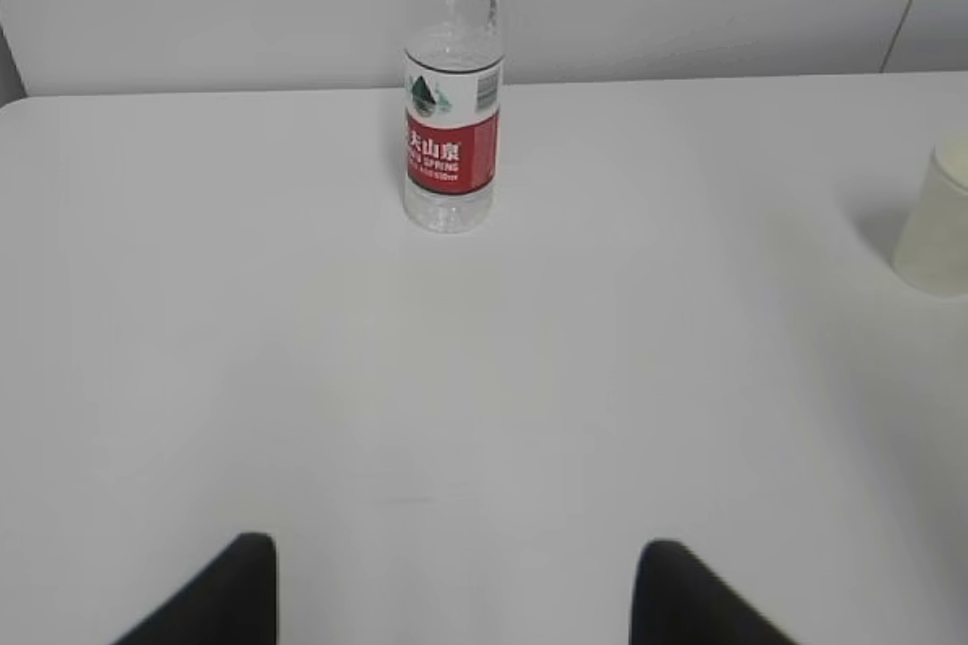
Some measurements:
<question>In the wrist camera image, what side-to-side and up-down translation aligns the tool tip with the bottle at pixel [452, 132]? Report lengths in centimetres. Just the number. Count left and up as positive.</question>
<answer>0.3, 2.8</answer>
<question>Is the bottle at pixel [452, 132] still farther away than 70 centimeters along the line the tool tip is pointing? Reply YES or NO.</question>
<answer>NO</answer>
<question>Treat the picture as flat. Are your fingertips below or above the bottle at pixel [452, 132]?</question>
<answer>below</answer>
